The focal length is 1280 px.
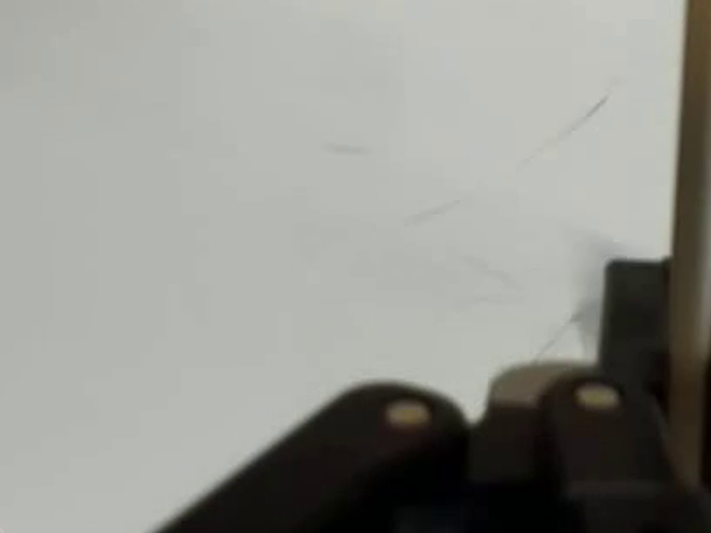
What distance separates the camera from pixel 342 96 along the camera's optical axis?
0.41 meters

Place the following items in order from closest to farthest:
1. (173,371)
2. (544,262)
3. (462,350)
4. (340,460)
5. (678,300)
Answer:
(340,460) → (678,300) → (544,262) → (462,350) → (173,371)

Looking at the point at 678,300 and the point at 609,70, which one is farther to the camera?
the point at 609,70

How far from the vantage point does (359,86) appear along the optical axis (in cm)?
40.3

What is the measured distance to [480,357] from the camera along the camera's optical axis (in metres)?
0.47

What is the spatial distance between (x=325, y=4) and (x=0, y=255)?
17.1 centimetres

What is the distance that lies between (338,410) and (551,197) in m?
0.30

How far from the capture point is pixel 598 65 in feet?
1.25

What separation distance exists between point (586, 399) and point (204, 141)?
0.31 meters

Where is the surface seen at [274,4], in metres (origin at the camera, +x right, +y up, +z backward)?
(-0.025, 0.081, -0.390)

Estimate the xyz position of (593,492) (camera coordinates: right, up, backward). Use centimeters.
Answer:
(2.0, -1.9, -10.6)

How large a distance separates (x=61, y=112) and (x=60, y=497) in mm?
207

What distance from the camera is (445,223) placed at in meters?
0.43

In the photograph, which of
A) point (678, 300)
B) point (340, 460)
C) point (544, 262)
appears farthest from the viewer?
point (544, 262)

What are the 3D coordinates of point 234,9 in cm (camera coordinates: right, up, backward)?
(-3.7, 8.0, -39.5)

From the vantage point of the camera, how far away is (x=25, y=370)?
0.52 m

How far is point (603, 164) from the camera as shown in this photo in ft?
1.32

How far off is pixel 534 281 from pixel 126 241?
147 millimetres

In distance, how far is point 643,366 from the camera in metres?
0.14

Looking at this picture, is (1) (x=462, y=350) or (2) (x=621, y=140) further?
(1) (x=462, y=350)

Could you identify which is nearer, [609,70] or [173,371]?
[609,70]

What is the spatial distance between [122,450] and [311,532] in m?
0.45

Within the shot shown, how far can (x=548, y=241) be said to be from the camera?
427 mm
